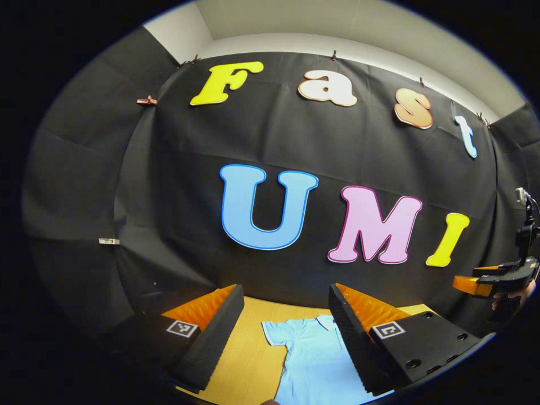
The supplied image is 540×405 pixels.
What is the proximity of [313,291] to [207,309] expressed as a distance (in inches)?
27.03

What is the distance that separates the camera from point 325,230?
594mm

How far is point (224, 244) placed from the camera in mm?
649

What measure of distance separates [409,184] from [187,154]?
0.865 meters

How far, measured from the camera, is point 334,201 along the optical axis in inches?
23.05

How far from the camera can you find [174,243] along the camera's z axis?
0.677m

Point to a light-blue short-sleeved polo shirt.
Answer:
(311, 360)

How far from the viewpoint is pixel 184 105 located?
0.609 meters

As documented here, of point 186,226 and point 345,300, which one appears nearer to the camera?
point 345,300

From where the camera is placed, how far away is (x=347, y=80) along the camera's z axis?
1.845ft

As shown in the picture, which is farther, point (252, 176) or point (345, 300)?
point (252, 176)

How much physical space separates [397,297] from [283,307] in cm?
56.1

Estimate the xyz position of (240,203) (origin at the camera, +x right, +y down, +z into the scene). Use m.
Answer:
(-0.100, 0.005, 0.609)

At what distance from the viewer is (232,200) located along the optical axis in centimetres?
61.0

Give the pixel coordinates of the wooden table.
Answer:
(244,349)

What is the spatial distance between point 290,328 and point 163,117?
109.4 cm

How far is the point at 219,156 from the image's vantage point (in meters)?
0.609

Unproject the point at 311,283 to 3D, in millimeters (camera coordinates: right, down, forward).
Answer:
(155, 363, 641)
